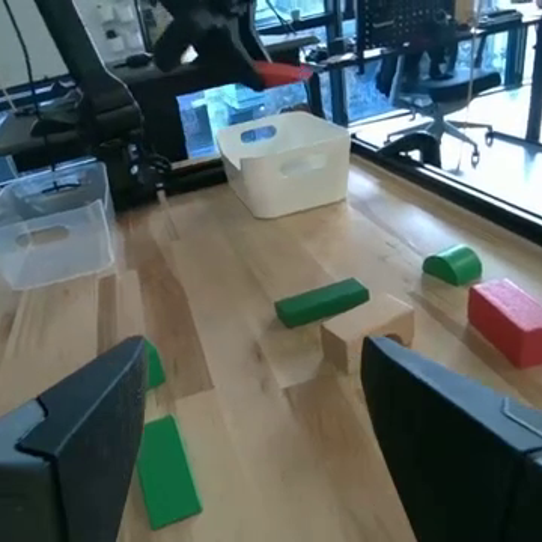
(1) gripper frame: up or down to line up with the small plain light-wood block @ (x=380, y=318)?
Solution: In gripper coordinates, pointing straight at the small plain light-wood block @ (x=380, y=318) requires the gripper to move down.
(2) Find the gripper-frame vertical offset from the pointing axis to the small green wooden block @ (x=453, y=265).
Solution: The up/down move of the end effector in its own frame that lines it up with the small green wooden block @ (x=453, y=265) is 8 centimetres down.
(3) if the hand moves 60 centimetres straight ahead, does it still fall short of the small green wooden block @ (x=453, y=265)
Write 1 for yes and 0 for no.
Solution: 0
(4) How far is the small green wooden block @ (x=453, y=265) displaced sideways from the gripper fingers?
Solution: For the small green wooden block @ (x=453, y=265): 19 centimetres to the right.
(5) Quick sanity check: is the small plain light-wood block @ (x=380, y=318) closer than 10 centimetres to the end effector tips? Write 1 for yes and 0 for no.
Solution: 0
